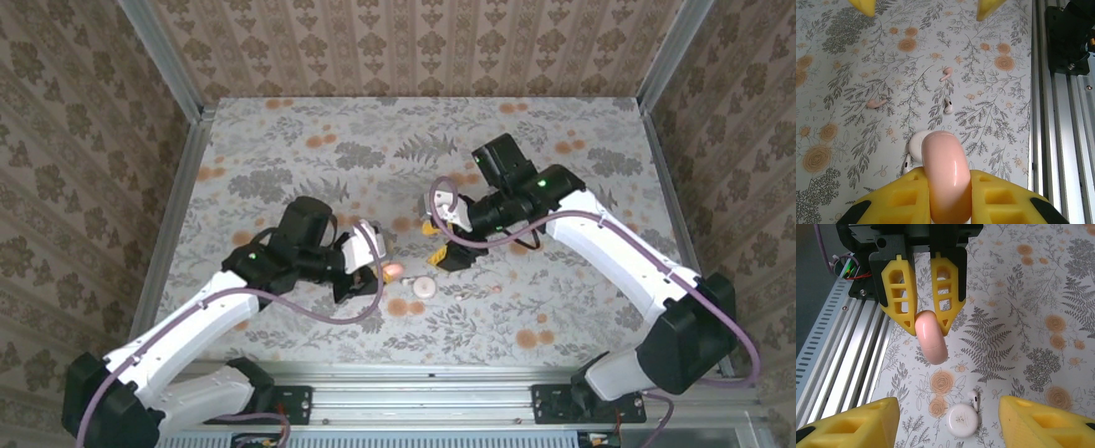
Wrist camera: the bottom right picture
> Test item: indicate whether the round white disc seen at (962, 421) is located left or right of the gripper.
Going by the photo, right.
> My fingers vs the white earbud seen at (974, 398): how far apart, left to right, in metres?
Around 0.044 metres right.
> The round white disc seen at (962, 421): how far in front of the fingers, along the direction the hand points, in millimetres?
About 119 millimetres along the axis.
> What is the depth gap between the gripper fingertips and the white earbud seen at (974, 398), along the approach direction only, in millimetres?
Around 150 millimetres forward.
